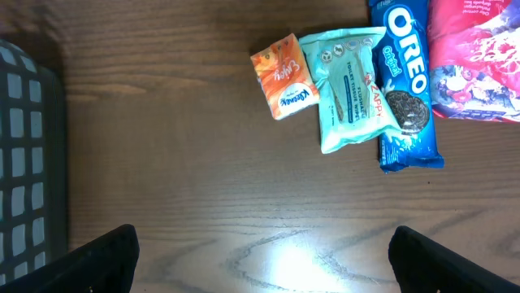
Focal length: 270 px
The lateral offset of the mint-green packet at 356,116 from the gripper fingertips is 9.3 cm right.
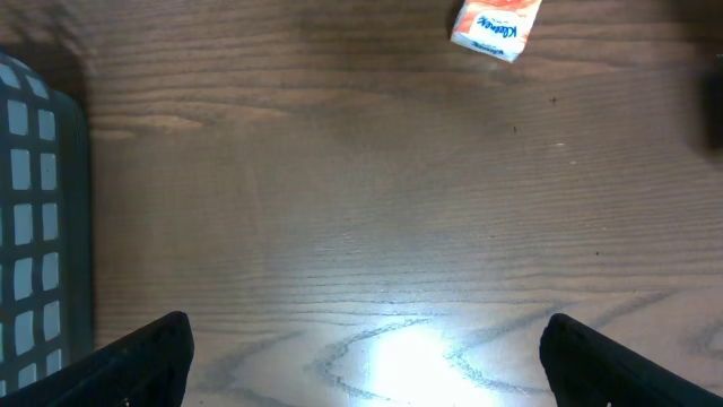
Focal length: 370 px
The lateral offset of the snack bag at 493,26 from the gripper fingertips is 9.4 cm right.
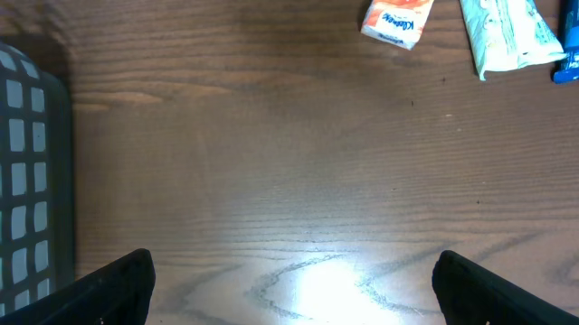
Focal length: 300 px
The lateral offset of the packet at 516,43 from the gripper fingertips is 20.7 cm right.
